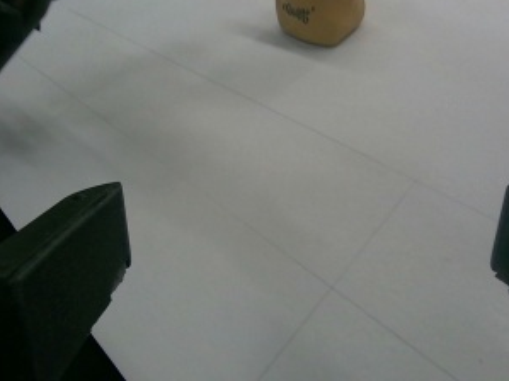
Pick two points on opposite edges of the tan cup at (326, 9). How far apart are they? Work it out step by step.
True size ≈ 8.0 cm
Edge pixels: (276, 9), (363, 9)
Apparent size = 363 - 276 = 87 px
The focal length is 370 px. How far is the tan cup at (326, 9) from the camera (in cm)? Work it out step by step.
Depth = focal length * true size / apparent size = 370 * 8.0 / 87 = 34.0 cm
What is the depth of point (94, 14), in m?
0.471
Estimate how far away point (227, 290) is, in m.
0.220
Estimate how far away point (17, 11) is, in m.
0.228
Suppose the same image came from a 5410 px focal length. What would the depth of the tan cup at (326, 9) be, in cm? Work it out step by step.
Depth = focal length * true size / apparent size = 5410 * 8.0 / 87 = 497.5 cm
